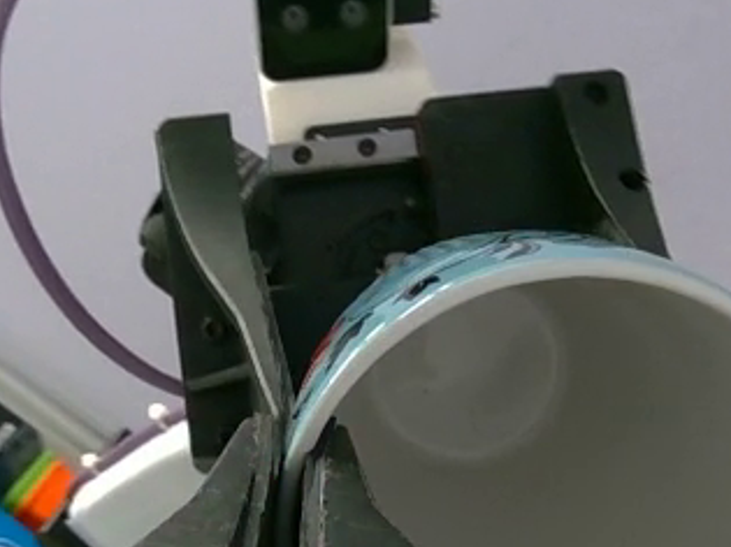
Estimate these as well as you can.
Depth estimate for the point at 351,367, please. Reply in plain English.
The distance from the camera to the point at 351,367 is 12.5 centimetres.

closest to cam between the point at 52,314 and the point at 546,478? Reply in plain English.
Measured from the camera, the closer of the point at 52,314 and the point at 546,478 is the point at 546,478.

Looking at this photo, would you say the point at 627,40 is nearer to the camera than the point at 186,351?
No

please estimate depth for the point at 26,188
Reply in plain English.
The distance between the camera and the point at 26,188 comes out to 79.8 centimetres.

